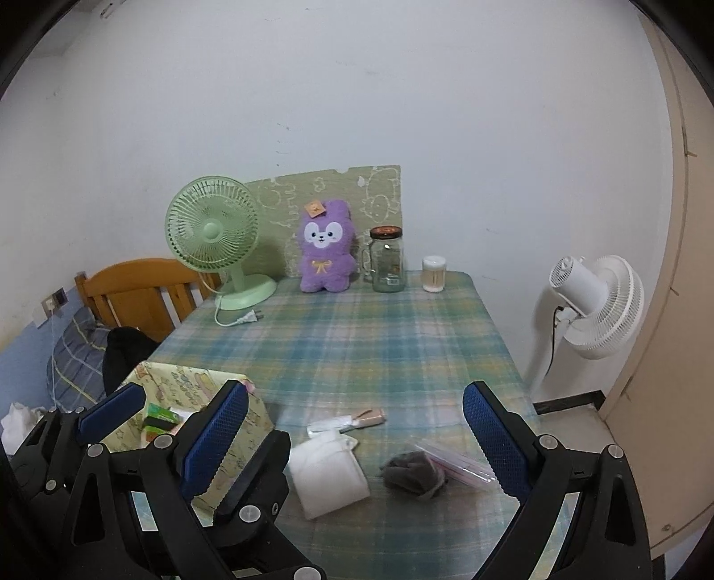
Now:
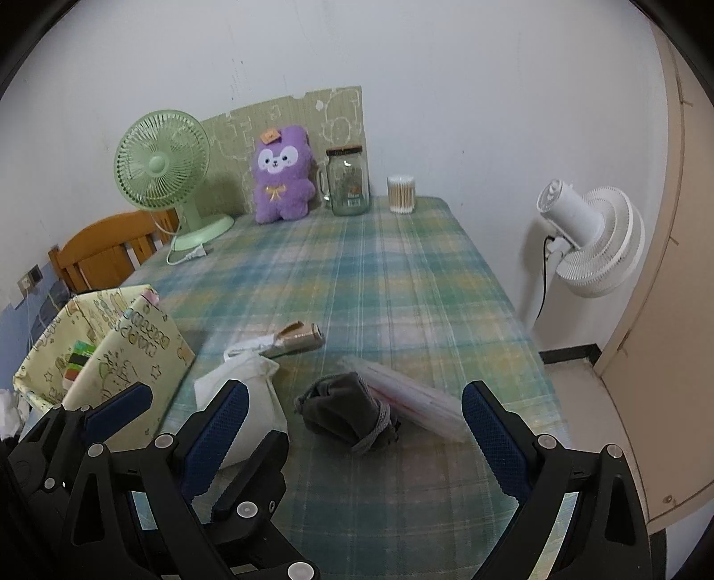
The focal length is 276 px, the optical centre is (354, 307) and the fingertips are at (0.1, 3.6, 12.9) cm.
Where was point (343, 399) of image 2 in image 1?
[418, 470]
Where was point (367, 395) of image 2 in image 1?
[432, 466]
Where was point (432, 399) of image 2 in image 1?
[469, 464]
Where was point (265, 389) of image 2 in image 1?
[349, 460]
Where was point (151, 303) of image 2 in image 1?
[248, 391]
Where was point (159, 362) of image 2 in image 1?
[254, 436]
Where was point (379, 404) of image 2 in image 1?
[437, 470]
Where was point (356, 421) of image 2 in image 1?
[425, 482]
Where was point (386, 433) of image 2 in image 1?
[441, 487]
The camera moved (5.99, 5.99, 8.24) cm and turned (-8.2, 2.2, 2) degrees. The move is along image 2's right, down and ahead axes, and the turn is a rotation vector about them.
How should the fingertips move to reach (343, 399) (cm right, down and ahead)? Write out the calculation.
Same point in image 1: (418, 470)
Lens distortion: too large to triangulate
Depth: about 14.8 cm
Right of the camera: about -0.7 cm
Down from the camera: about 5.2 cm
From the fingertips = (right, down, depth) - fingertips = (-0.7, 5.2, 14.8) - (0.1, 3.6, 12.9) = (-0.8, 1.6, 1.9) cm
Between the fingers? no
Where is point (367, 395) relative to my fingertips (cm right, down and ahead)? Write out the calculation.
Same point in image 1: (432, 466)
Lens distortion: too large to triangulate
Depth: about 15.3 cm
Right of the camera: about 0.7 cm
Down from the camera: about 5.1 cm
From the fingertips = (right, down, depth) - fingertips = (0.7, 5.1, 15.3) - (0.1, 3.6, 12.9) = (0.6, 1.5, 2.4) cm
Between the fingers? no
